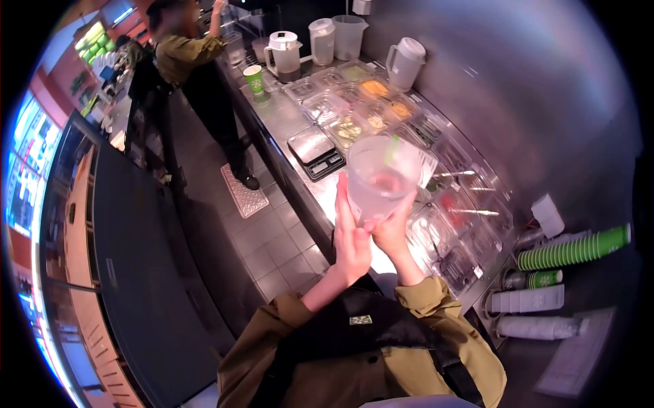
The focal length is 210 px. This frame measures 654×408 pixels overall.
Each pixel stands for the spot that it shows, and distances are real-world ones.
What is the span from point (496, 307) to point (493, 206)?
43.4 cm

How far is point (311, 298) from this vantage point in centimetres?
33.6

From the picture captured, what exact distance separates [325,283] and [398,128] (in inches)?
29.76

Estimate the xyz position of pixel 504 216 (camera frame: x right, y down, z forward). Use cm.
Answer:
(78.0, 5.2, 69.7)

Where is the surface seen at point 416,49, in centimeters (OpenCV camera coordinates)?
(38.0, -68.4, 67.5)

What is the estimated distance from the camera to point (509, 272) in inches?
24.73

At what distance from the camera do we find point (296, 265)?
1397 mm

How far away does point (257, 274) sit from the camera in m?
1.385

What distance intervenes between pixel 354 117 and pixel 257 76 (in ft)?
1.595

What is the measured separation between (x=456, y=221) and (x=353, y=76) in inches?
35.48

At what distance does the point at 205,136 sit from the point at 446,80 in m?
2.099

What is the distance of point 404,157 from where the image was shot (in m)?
0.258

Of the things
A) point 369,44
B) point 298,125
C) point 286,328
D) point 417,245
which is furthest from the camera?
point 369,44

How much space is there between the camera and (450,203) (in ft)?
2.402

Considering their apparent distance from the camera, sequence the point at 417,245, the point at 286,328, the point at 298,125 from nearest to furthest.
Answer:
the point at 286,328
the point at 417,245
the point at 298,125

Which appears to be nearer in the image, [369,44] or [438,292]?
[438,292]

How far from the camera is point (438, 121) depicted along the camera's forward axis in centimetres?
86.1

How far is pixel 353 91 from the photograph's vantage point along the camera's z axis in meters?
0.922

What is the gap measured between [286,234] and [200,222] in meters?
0.721

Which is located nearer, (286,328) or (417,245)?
(286,328)

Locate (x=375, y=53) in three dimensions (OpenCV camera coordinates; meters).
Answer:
(0.279, -0.939, 1.031)

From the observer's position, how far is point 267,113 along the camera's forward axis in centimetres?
89.7
